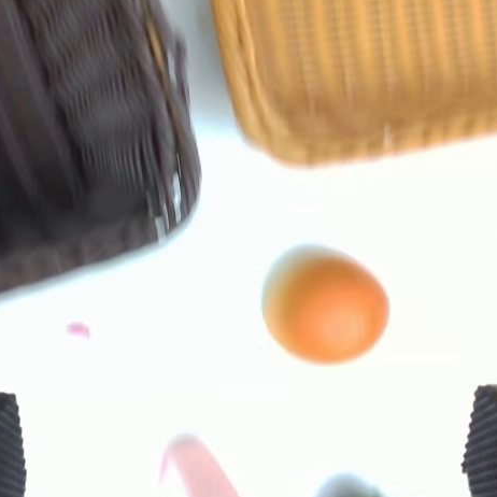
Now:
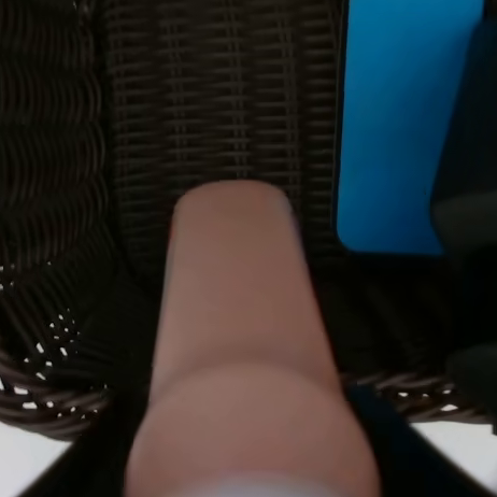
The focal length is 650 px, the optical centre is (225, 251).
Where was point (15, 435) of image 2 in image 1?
out of view
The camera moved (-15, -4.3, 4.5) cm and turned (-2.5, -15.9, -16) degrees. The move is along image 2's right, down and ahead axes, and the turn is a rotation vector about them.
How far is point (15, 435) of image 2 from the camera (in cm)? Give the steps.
Same point in image 1: out of view, so can't triangulate
Depth by eye ≈ 30.8 cm
